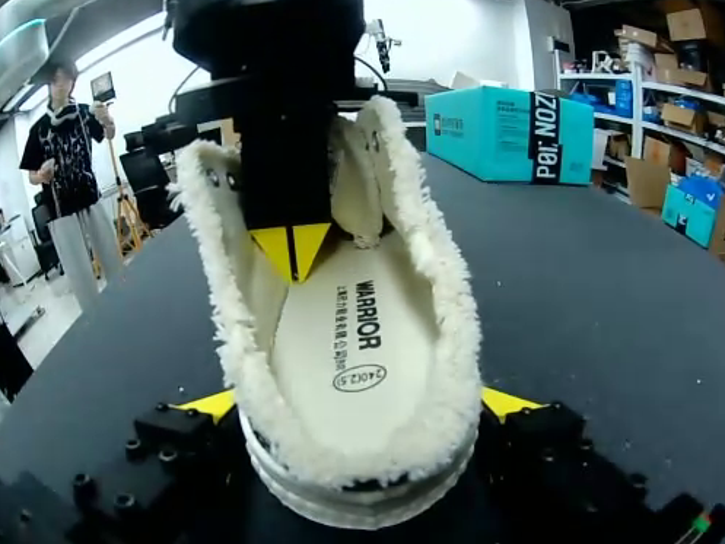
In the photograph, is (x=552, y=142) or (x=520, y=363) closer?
(x=520, y=363)

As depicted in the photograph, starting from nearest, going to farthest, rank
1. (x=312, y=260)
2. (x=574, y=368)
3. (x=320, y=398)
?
(x=320, y=398) → (x=574, y=368) → (x=312, y=260)

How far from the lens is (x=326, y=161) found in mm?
142

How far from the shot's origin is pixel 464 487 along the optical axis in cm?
7.3

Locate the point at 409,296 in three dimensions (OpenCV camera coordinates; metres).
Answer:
(0.018, 0.010, 0.119)

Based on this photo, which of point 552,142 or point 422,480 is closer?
point 422,480

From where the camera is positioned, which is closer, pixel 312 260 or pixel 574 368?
pixel 574 368

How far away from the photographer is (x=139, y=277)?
0.750 feet

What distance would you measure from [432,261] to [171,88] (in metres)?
3.684

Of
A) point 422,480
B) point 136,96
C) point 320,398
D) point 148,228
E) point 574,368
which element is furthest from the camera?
point 136,96

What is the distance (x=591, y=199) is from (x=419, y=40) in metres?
3.197

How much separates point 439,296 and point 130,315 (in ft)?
0.695

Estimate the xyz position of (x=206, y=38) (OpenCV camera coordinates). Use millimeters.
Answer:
(-57, -87, 78)

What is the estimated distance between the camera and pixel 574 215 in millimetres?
290

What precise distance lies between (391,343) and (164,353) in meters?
0.128

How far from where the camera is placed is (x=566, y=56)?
7.819 ft

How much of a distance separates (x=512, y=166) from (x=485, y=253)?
273 millimetres

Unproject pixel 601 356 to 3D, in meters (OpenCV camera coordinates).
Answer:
(0.118, 0.041, 0.113)

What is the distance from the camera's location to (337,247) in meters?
0.179

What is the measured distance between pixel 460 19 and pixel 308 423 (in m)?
3.822

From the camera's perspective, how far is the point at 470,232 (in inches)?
9.96

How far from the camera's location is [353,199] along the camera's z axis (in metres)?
0.161

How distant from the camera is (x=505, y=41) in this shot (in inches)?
100.14
